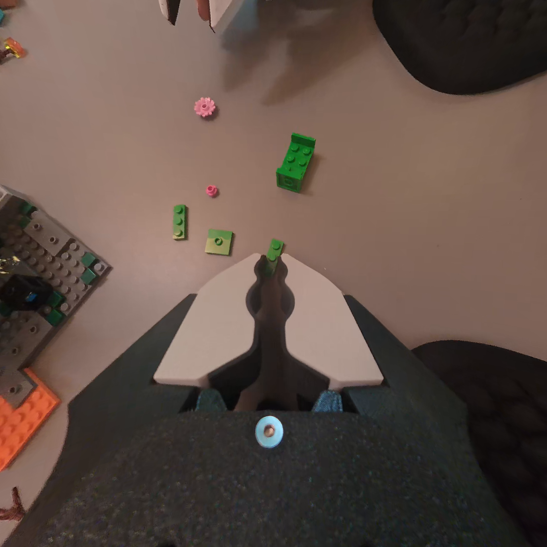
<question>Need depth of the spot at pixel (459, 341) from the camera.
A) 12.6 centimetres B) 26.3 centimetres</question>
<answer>A</answer>
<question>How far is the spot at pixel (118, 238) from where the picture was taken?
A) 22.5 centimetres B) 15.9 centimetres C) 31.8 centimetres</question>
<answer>B</answer>
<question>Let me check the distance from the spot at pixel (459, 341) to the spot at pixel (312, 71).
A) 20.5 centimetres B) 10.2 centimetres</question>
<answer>A</answer>
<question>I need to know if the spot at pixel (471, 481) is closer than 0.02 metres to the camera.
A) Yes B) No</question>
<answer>B</answer>
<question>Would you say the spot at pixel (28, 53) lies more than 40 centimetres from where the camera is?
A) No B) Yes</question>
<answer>A</answer>
